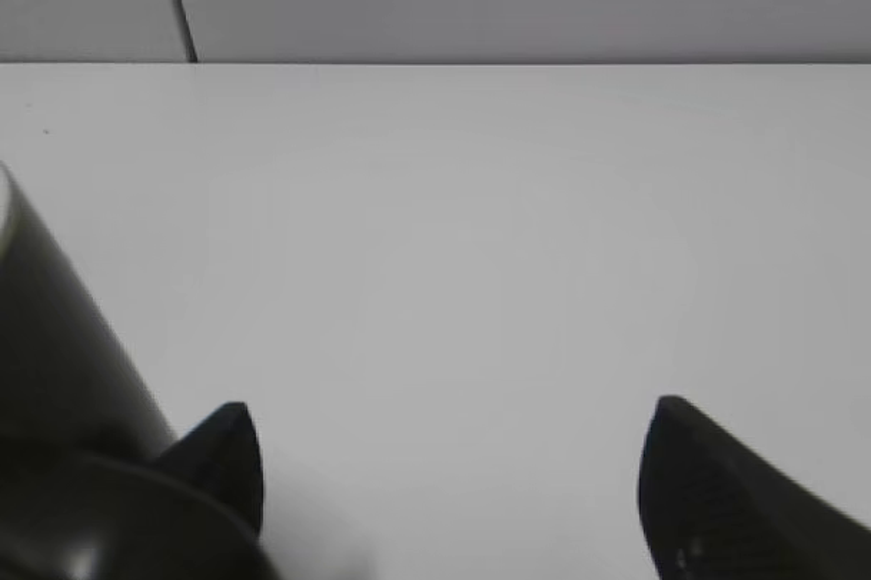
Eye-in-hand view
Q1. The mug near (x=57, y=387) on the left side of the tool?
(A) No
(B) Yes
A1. B

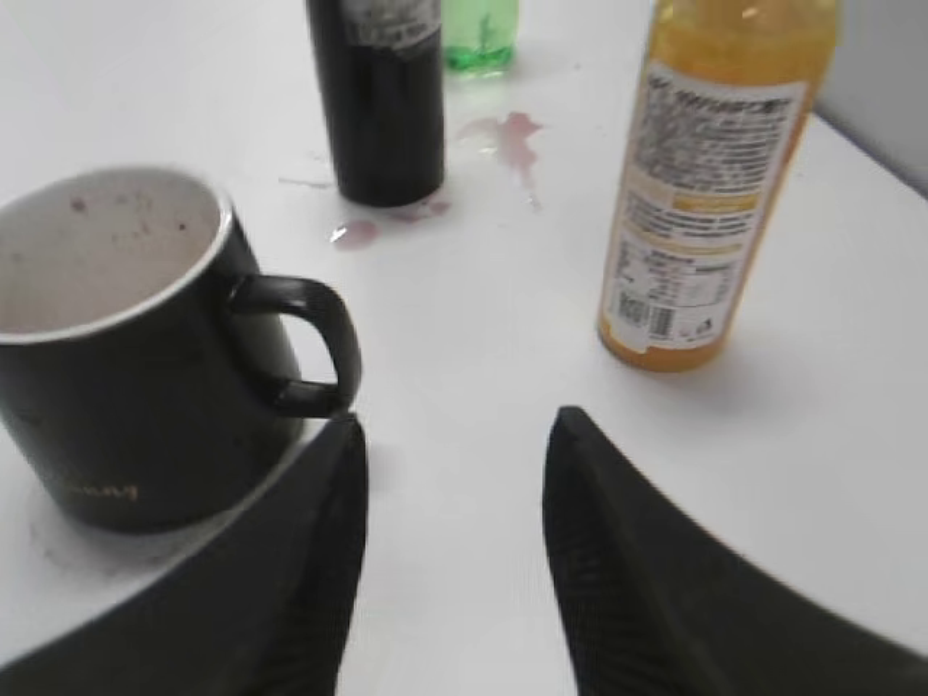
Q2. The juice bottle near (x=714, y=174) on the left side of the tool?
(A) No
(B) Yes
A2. A

